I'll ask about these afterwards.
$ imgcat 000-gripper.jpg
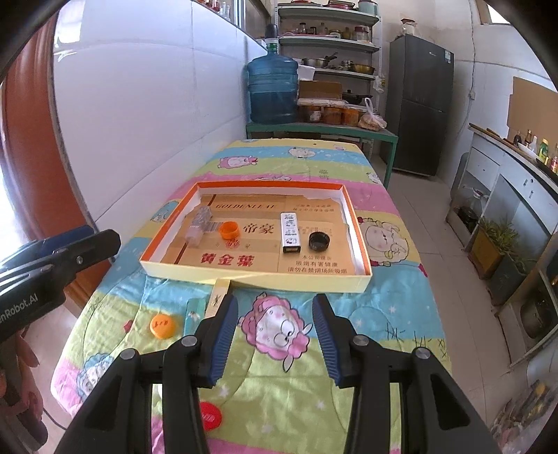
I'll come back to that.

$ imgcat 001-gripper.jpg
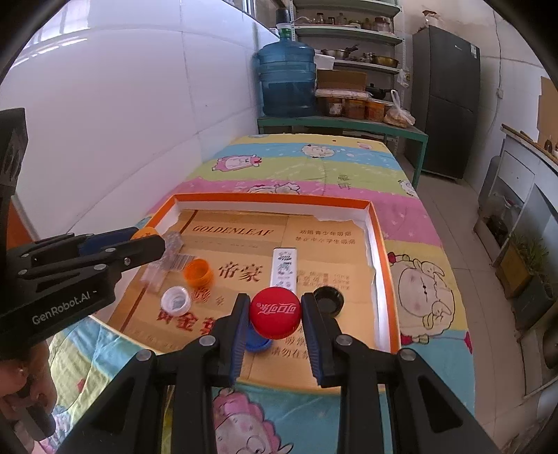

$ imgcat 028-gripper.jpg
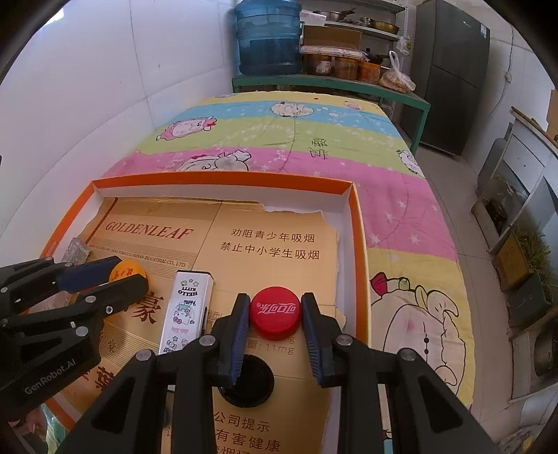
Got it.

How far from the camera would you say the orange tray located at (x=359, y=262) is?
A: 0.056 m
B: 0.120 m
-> B: 0.120 m
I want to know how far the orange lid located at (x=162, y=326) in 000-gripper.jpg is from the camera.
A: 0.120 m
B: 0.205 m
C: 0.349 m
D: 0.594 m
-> B: 0.205 m
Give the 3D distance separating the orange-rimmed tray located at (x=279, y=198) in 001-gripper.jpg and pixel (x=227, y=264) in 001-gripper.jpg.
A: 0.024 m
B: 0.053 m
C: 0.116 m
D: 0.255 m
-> C: 0.116 m
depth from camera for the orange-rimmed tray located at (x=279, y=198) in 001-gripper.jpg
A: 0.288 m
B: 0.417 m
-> A: 0.288 m
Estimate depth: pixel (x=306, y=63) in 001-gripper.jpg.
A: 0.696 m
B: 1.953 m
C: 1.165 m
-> A: 0.696 m
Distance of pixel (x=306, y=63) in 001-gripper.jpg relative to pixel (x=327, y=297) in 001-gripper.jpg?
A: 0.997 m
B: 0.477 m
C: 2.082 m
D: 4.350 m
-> A: 0.997 m
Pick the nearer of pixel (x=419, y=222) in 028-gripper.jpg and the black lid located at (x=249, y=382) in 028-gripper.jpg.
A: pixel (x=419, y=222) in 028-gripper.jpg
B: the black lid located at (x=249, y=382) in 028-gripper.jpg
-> B: the black lid located at (x=249, y=382) in 028-gripper.jpg
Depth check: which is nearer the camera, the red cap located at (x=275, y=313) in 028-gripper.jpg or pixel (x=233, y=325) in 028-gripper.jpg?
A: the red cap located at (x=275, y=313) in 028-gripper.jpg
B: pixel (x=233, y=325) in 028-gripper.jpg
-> B: pixel (x=233, y=325) in 028-gripper.jpg
